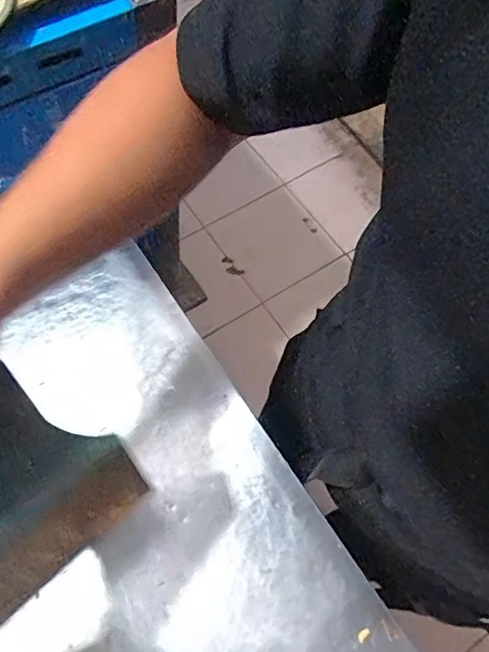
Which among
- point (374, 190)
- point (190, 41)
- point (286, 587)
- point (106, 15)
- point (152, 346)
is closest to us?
point (190, 41)

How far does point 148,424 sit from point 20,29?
347mm

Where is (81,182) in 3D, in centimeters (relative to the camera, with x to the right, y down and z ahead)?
(-9.1, -8.0, 27.8)

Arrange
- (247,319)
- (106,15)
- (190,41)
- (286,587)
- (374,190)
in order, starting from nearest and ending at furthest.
(190,41), (106,15), (286,587), (247,319), (374,190)

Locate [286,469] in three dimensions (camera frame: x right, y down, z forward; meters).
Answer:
(0.037, 0.133, 0.489)

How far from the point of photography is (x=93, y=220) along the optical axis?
284 millimetres

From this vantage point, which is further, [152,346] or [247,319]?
[247,319]

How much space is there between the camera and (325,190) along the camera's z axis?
1.583 m

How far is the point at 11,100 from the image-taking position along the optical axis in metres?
0.394

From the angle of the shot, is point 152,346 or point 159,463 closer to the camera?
point 159,463

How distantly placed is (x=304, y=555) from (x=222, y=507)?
8.0 cm

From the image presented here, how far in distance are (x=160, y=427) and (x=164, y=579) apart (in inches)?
5.08

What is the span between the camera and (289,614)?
440mm

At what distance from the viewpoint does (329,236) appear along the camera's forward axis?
64.04 inches

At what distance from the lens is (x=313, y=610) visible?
44.4 cm

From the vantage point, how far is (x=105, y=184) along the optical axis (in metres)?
0.284

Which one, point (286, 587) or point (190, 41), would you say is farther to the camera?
point (286, 587)

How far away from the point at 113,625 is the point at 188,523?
99 mm

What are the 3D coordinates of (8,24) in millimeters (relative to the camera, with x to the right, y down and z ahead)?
(-169, -216, 349)

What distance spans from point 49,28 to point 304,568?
487 mm

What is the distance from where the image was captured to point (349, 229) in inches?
64.65

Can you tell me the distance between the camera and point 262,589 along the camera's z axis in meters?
0.445

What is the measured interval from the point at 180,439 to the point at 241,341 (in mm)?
929
